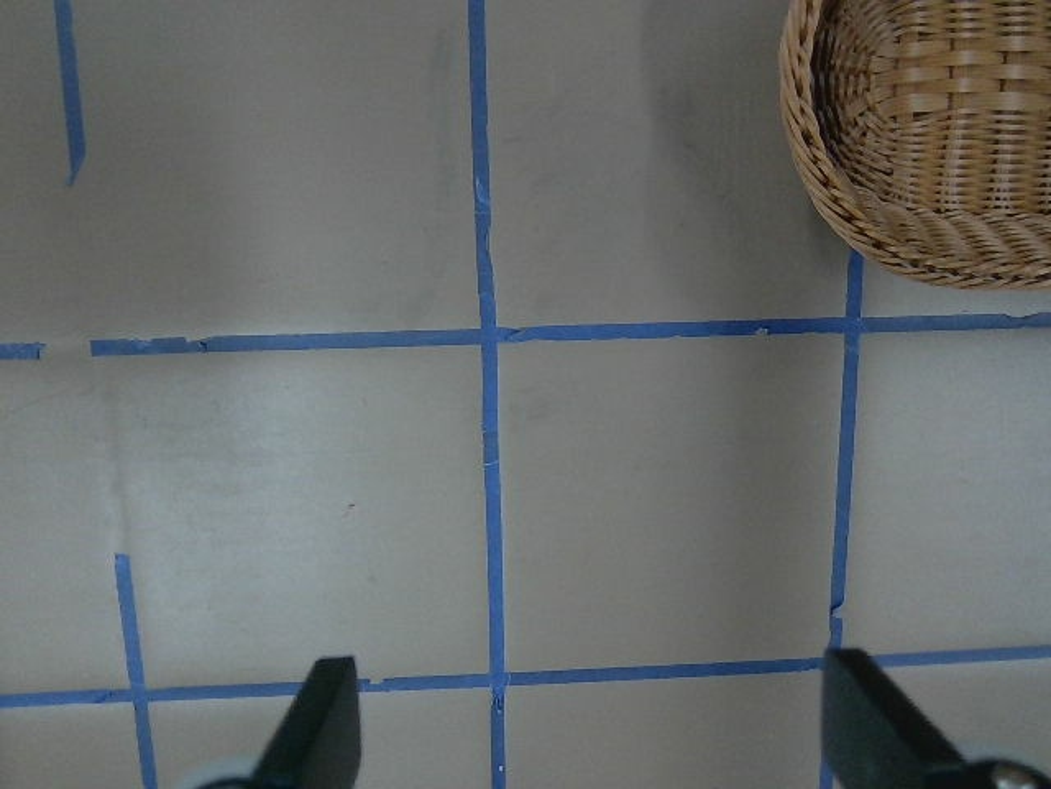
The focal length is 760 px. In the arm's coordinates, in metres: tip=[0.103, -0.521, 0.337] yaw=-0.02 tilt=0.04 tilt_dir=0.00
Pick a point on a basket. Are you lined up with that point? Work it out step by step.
Basket: at (917, 99)
Where the gripper would land: (527, 426)
Error right in the image ≈ 0.237 m
Error up in the image ≈ 0.197 m
Image right, in the arm's axes = (cos(yaw), sin(yaw)) = (cos(-0.02), sin(-0.02)) = (1.000, -0.020)
Image up, in the arm's axes = (-sin(yaw), cos(yaw)) = (0.020, 1.000)
Move = error right × image right + error up × image up = 0.237 × (1.000, -0.020) + 0.197 × (0.020, 1.000) = (0.241, 0.192) m
Target = tip + move = (0.103, -0.521) + (0.241, 0.192) = (0.344, -0.329) m
Distance to move = √(0.241² + 0.192²) = 0.308 m
Lined up (within 0.02 m)? 0.308 ≥ 0.02, so no
